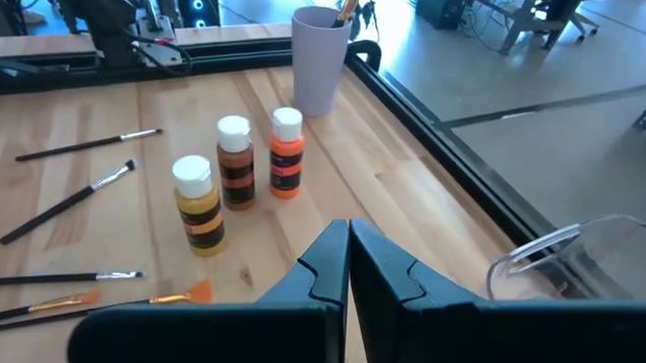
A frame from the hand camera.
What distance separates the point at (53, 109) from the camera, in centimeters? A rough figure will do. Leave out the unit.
43

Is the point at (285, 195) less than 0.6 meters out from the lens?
Yep.

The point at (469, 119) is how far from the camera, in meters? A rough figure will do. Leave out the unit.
2.08

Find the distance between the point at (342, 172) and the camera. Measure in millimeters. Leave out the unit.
406

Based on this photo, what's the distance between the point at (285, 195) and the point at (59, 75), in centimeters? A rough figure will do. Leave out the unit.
37

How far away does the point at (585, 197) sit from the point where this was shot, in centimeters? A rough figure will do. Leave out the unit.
169

